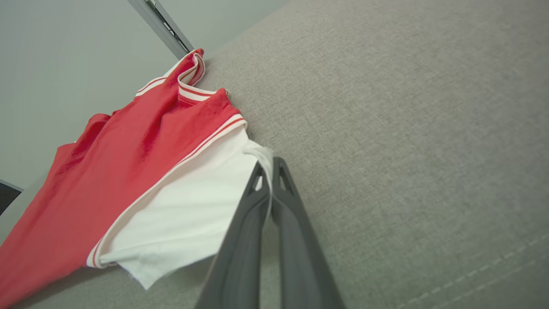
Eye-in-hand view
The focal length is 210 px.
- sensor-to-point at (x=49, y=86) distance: 64.2 cm
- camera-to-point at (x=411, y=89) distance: 14.7 cm
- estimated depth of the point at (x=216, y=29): 65.7 cm
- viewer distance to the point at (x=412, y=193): 11.3 cm
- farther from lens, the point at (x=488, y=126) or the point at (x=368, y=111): The point at (x=368, y=111)
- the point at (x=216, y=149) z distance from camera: 16.9 cm
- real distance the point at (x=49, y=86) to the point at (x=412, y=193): 99.0 cm
